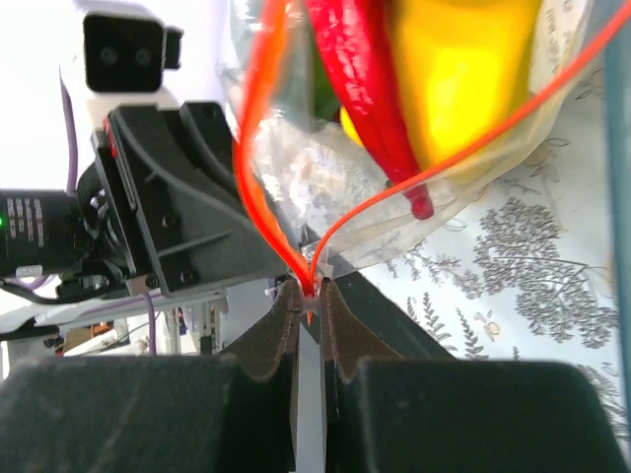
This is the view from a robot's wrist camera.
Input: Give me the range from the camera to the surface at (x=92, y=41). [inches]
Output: 7.6 inches or so.
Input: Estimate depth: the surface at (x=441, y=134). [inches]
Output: Maybe 5.3 inches.
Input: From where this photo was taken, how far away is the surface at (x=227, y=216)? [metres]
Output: Estimated at 0.175 metres.
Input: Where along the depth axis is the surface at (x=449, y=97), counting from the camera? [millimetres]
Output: About 129 millimetres from the camera.
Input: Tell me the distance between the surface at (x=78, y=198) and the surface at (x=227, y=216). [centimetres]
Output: Around 13.2 centimetres, point to point.
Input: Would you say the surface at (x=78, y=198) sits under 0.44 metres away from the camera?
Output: yes
